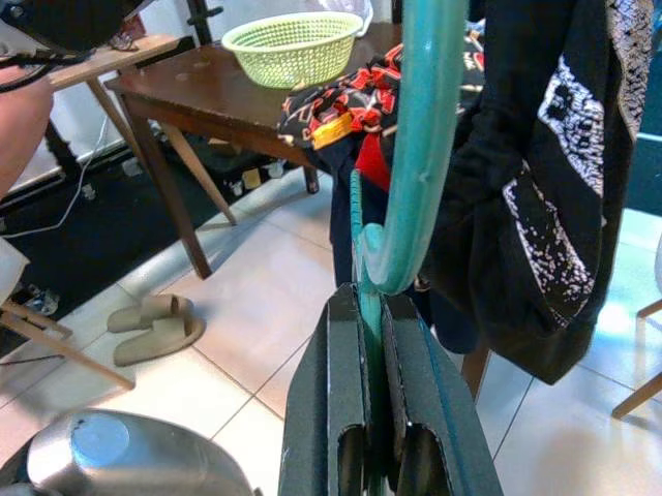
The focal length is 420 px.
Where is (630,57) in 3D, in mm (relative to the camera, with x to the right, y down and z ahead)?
(233, -144, 326)

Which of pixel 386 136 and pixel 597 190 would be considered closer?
pixel 597 190

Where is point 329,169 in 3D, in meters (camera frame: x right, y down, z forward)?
(-0.003, -0.109, 0.626)

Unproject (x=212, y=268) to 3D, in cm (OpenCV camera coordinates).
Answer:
(-41.1, 8.9, 145.0)

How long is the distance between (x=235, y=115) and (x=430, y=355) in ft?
2.492

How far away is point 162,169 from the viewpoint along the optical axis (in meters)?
1.143

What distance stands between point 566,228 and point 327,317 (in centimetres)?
35.2

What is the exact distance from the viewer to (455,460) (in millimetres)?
63

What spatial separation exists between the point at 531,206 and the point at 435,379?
1.163 ft

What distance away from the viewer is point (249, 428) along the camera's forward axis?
1.008 metres

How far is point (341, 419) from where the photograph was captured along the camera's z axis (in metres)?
0.065

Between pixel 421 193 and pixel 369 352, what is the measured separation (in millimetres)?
37

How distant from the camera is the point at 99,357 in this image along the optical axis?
1.221 metres

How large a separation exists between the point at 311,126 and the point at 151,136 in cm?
66.1

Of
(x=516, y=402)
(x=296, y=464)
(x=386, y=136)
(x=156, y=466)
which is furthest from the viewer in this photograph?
(x=516, y=402)

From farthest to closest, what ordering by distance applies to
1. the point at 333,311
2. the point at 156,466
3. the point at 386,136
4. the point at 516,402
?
the point at 516,402, the point at 386,136, the point at 156,466, the point at 333,311

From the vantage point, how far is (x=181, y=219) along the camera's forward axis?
4.103 ft

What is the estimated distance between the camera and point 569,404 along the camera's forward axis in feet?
3.204

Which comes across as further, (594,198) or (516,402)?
(516,402)

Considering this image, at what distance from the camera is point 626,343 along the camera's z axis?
1.077m

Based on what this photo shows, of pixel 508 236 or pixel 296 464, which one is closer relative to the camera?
pixel 296 464

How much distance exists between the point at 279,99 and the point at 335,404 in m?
0.800

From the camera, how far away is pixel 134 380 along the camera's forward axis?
3.747ft
